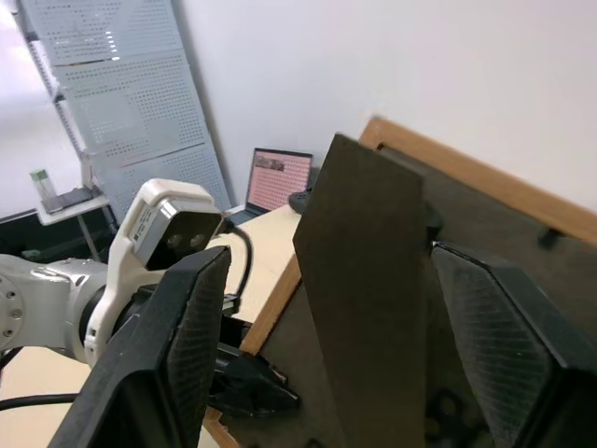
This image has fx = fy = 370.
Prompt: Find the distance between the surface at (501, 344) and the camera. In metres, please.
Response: 0.072 m

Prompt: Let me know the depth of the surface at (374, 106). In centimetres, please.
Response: 68.0 cm

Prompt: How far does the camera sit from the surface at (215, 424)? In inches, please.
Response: 8.8 in

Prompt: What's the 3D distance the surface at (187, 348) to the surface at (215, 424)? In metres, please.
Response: 0.186 m

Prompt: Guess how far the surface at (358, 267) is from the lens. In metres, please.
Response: 0.139 m

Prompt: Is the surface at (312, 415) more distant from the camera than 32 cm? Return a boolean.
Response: false

